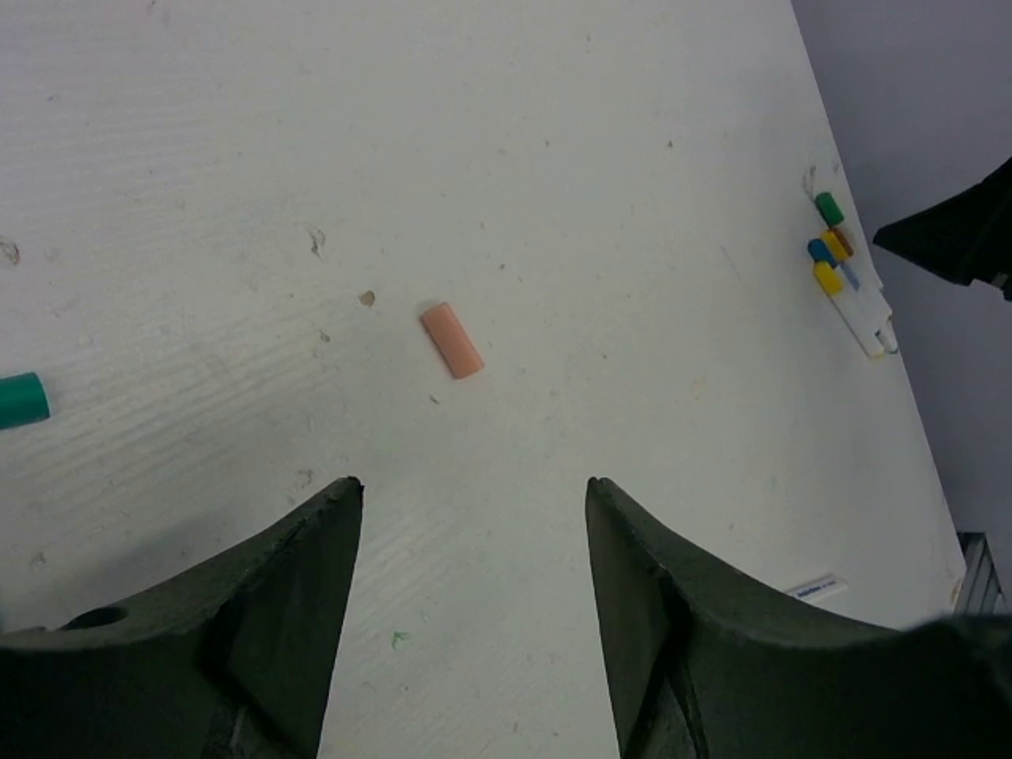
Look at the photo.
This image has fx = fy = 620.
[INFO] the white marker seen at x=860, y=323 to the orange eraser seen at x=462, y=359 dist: 42.5 cm
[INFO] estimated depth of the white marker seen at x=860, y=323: 52.8 cm
